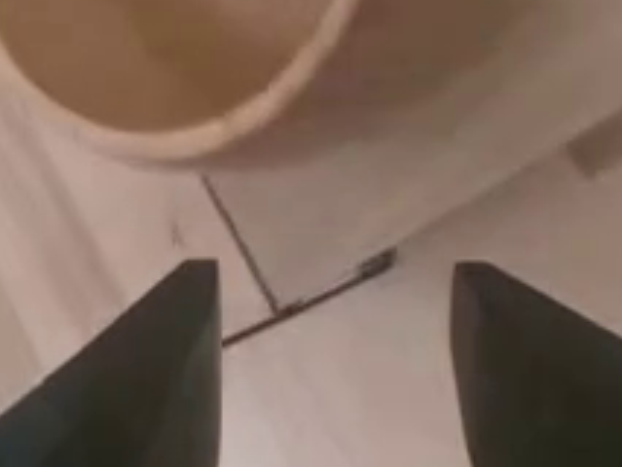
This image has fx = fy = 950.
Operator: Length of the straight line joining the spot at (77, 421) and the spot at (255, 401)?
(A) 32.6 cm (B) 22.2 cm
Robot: (B)
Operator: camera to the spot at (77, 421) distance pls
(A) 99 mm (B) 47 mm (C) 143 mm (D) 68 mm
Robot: (D)
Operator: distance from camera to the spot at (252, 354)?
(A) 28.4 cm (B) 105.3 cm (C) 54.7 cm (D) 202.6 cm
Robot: (A)
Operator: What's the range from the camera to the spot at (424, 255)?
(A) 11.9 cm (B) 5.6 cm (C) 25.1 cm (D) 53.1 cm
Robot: (C)
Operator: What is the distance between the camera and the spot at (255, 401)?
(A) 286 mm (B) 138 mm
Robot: (A)
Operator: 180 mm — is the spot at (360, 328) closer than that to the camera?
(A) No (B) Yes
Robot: (A)
